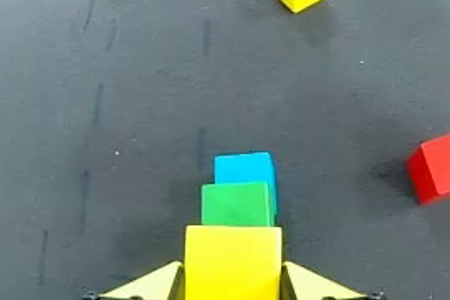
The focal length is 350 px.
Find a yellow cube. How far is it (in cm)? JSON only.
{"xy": [232, 261], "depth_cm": 10.6}
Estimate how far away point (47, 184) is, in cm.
23.8
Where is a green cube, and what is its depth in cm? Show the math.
Position in the image: (227, 203)
Edges: (202, 204), (270, 204)
Size in pixels = 270 - 202 = 68 px
Actual size ≈ 2.9 cm
Distance from the camera = focal length × actual size / size in pixels = 350 × 2.9 / 68 = 14.9 cm
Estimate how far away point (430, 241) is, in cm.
17.7
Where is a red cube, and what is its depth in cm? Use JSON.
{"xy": [440, 168], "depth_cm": 16.4}
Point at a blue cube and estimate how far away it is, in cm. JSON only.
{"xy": [250, 168], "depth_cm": 18.2}
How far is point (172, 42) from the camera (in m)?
0.26
